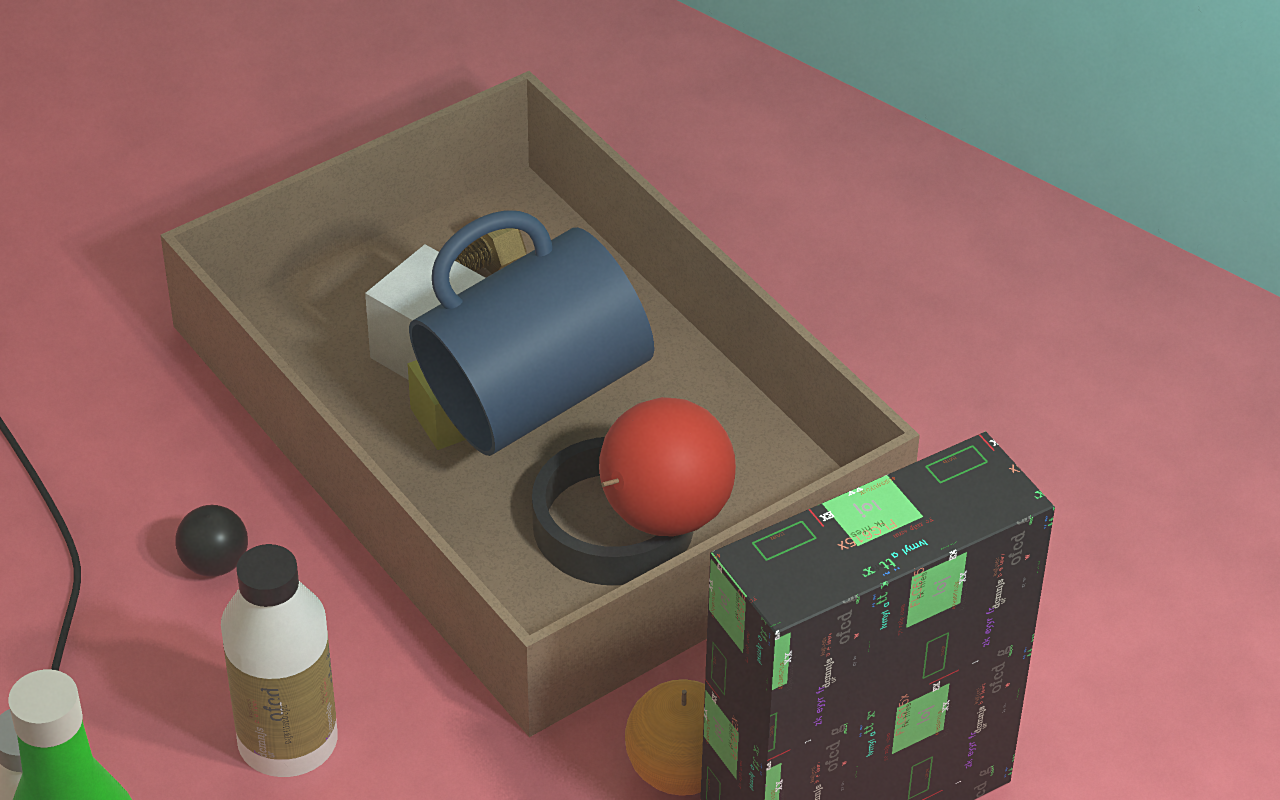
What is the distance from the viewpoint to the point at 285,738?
1544 millimetres

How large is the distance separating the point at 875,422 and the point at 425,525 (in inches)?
10.28

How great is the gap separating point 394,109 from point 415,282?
23.0 centimetres

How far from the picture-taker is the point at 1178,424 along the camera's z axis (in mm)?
1752

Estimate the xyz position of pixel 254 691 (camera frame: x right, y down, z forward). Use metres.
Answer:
(-0.195, 0.148, 1.519)

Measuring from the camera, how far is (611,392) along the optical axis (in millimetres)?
1762

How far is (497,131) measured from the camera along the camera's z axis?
1.862 metres

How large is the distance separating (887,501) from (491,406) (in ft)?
0.957

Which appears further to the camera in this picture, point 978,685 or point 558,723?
point 558,723

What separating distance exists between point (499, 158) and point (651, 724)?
1.575 ft

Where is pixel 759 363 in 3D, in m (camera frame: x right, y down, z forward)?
(0.070, -0.021, 1.751)

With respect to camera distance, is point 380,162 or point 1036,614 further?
point 380,162

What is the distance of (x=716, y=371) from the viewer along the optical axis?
5.822 ft

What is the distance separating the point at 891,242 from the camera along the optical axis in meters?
1.859

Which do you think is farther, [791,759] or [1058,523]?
[1058,523]

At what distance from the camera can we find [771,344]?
68.04 inches

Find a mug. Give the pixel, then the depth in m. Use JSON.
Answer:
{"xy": [528, 332], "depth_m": 1.632}

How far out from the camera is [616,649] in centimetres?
158.7

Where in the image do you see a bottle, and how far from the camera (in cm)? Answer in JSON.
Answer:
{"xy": [278, 666], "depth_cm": 150.3}
